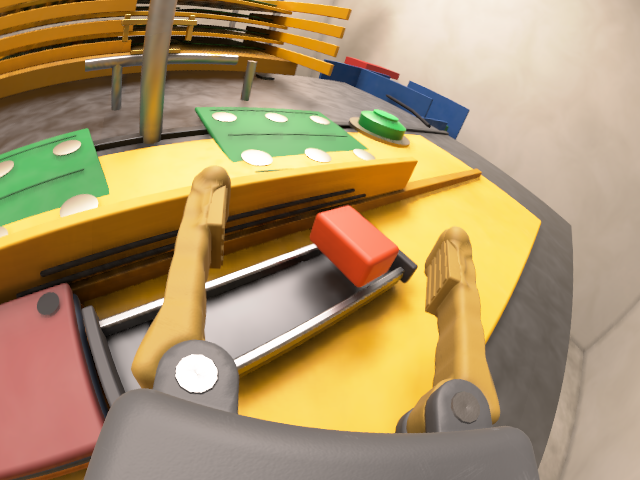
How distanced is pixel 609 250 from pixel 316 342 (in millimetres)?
2297

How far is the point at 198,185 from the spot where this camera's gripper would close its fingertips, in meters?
0.06

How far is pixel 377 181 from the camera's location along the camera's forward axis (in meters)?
0.32

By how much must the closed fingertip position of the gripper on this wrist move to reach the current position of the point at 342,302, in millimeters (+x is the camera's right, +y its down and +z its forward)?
(7, 51, 55)

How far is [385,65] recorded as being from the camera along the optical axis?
7.372 ft

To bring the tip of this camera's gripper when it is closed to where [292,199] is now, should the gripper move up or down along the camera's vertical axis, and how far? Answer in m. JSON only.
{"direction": "up", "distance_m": 0.025}

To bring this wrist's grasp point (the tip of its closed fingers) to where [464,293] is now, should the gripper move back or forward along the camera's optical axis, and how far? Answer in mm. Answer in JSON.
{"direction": "back", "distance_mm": 36}

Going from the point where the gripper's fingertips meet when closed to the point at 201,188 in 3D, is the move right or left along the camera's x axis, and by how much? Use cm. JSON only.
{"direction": "left", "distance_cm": 5.5}

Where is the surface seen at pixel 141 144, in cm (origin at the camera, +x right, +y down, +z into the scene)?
(-25.4, -13.6, 34.3)

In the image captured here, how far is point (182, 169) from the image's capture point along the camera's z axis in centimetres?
29.9

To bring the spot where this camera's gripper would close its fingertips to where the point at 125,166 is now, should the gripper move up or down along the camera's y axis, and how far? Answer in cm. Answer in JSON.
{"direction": "up", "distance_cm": 7.5}

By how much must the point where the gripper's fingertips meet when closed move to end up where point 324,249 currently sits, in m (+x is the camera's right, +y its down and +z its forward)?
(-0.005, 0.016, 0.065)

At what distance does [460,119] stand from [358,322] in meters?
1.79

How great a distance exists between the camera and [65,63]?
15.71 inches

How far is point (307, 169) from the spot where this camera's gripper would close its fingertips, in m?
0.12

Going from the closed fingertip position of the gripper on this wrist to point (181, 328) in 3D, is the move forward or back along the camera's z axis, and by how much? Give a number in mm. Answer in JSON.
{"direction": "back", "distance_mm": 74}

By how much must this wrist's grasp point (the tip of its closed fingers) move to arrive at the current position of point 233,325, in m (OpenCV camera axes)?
(-0.060, 0.061, 0.029)

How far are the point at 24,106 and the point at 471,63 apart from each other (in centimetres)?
249.2

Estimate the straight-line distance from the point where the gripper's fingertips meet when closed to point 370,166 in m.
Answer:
0.17

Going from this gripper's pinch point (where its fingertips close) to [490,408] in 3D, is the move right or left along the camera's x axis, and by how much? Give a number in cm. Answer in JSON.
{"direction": "right", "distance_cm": 3.9}
